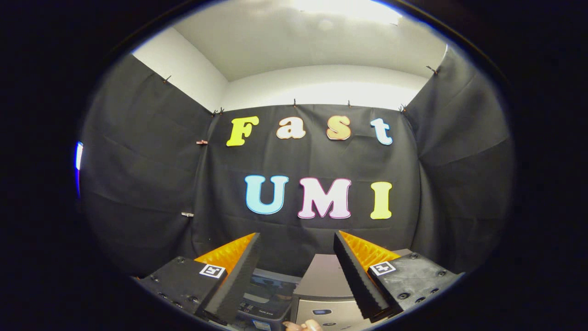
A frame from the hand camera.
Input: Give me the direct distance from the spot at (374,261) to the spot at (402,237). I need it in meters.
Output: 1.048 meters
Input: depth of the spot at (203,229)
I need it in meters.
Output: 0.953 meters
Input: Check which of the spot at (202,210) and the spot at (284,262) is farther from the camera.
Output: the spot at (202,210)
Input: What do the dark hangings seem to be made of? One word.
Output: Fabric
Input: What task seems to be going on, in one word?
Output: Demonstration
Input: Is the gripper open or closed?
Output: The gripper is open.
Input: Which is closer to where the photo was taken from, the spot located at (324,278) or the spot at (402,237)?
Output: the spot located at (324,278)
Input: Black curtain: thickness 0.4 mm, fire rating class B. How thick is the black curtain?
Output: The black curtain is 0.4 mm thick.
